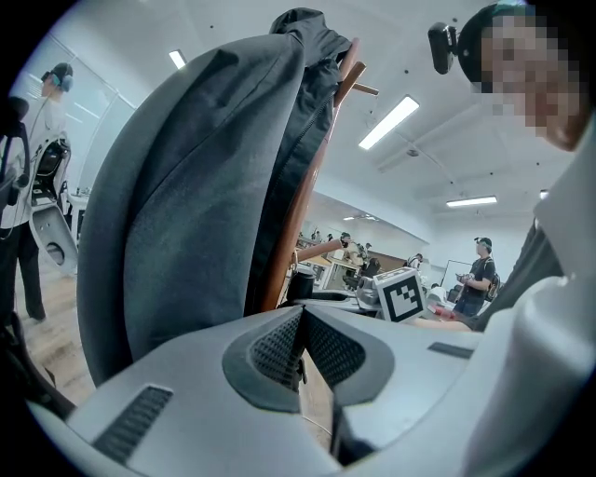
Quick one: depth of point x=225, y=226 in metres? Format: JSON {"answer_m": 0.06}
Quick one: depth of point x=382, y=286 in metres? Format: JSON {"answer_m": 0.16}
Quick one: depth of point x=341, y=188 in metres? Format: JSON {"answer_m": 3.35}
Quick one: depth of point x=360, y=226 in metres? Format: JSON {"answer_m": 4.18}
Quick one: depth of point x=420, y=161 in metres? Format: JSON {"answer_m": 2.33}
Quick one: depth of point x=424, y=216 in metres? Format: JSON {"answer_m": 3.60}
